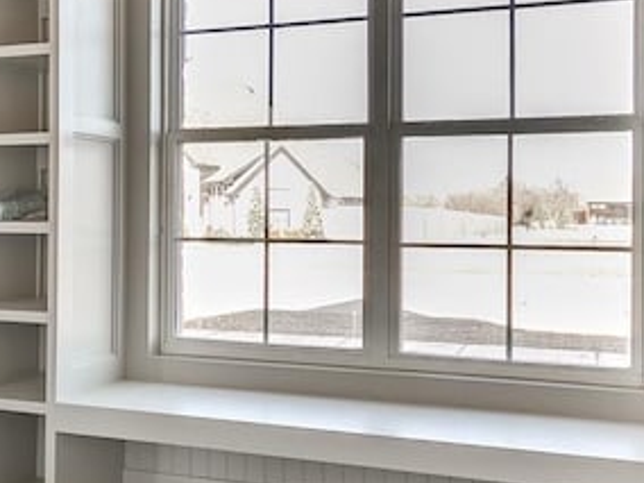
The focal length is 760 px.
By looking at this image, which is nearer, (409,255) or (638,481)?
(638,481)

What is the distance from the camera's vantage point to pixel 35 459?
318cm

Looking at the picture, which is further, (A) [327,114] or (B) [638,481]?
(A) [327,114]

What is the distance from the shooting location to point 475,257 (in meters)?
2.61

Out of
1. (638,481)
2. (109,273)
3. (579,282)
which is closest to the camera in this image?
(638,481)

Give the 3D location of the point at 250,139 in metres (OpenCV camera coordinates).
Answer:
(-0.27, -0.39, 2.91)

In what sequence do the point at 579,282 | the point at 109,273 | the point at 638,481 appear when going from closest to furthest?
the point at 638,481 < the point at 579,282 < the point at 109,273

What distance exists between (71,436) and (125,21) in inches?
61.2

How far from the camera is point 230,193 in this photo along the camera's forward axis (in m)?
2.97

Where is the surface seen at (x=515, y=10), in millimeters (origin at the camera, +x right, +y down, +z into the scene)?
(660, -786, 2517)

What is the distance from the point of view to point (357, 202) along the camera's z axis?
2.77 metres

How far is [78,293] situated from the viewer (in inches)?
109

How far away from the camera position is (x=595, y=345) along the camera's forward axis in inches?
97.2

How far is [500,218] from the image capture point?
2.58m

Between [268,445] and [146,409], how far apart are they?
46 centimetres

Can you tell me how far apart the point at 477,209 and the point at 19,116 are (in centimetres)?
181

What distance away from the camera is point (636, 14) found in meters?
2.37

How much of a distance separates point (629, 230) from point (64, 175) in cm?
190

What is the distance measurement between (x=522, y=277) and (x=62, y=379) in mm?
1602

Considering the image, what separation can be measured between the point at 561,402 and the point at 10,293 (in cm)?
209

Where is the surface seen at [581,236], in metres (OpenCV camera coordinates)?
(0.86, -0.02, 2.47)

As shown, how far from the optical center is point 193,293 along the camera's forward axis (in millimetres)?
3041

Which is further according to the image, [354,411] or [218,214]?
[218,214]
